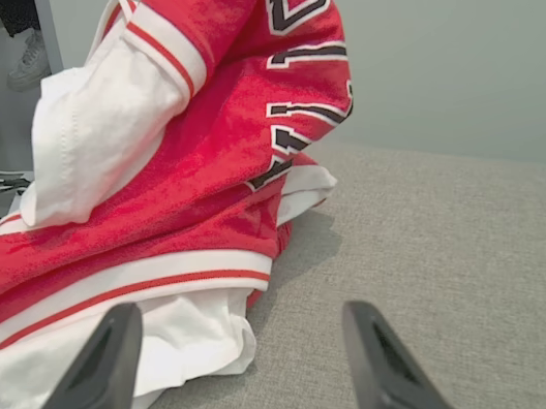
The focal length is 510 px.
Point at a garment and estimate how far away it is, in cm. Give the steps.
Position in the image: (178, 179)
Endpoints: (33, 131), (281, 249)
Apparent size = √((281 − 33)² + (249 − 131)²) = 275 px
Real size ≈ 12.1 cm
Depth = focal length × real size / apparent size = 510 × 12.1 / 275 = 22.4 cm
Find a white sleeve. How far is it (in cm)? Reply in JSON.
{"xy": [110, 104], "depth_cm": 21.3}
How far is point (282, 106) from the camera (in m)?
0.241
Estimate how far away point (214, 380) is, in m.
0.228
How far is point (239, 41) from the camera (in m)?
0.247
